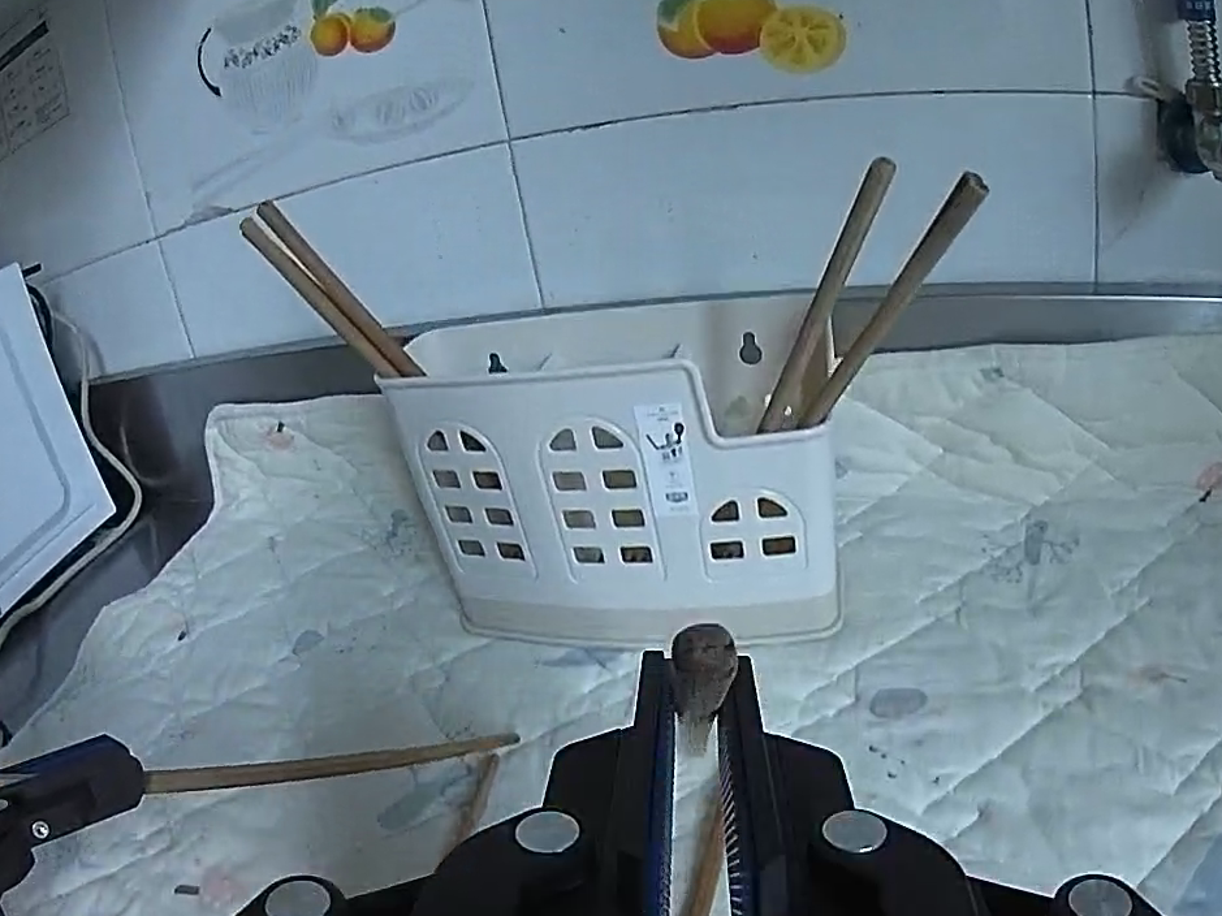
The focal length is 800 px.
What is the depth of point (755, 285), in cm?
45.4
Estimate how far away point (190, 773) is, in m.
0.322
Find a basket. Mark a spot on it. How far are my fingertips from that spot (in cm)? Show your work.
Where the fingertips would meet: pixel (691, 698), depth ≈ 12.9 cm
Basket: pixel (596, 482), depth ≈ 33.2 cm
Ahead = object depth - fingertip depth = 33.2 - 12.9 = 20.3 cm
Right of the fingertips ≈ -3.8 cm
Down from the fingertips ≈ -3.4 cm
Total distance = sqrt(ahead^2 + right^2 + down^2) = sqrt(20.3^2 + (-3.8)^2 + (-3.4)^2) = 20.9 cm
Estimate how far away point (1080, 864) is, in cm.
23.0
